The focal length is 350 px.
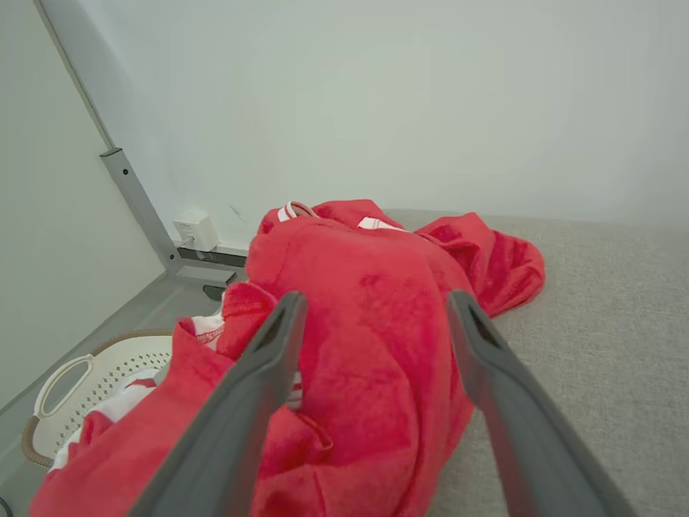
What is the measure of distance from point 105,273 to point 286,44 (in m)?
0.590

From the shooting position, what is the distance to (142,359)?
662 millimetres

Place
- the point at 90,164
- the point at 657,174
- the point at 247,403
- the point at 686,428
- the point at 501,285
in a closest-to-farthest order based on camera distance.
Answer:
the point at 247,403, the point at 686,428, the point at 501,285, the point at 657,174, the point at 90,164

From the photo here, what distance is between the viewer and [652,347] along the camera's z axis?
178 millimetres

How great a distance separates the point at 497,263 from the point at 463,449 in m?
0.112

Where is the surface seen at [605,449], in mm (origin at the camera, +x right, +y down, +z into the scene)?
(112, 83, 146)

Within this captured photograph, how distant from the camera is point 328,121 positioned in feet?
2.128

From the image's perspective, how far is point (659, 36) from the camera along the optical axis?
378 mm

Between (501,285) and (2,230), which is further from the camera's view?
(2,230)

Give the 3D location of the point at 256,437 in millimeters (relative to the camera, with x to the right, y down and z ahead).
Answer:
(-17, 35, 71)

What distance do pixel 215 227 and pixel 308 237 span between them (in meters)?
0.860

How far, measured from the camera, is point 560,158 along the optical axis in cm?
50.9

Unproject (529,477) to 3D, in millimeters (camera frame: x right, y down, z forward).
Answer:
(30, 35, 56)

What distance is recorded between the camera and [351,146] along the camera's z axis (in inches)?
25.90

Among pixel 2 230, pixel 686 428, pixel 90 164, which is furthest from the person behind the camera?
pixel 90 164

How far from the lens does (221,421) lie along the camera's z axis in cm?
6.6

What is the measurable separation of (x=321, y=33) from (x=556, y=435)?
64.1 centimetres

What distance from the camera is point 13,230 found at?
0.606 m

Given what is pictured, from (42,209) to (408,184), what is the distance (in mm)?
653

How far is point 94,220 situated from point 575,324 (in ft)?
2.731

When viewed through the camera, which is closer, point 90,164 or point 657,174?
point 657,174

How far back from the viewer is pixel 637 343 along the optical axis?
18.2 centimetres

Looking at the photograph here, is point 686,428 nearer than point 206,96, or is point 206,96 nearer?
point 686,428
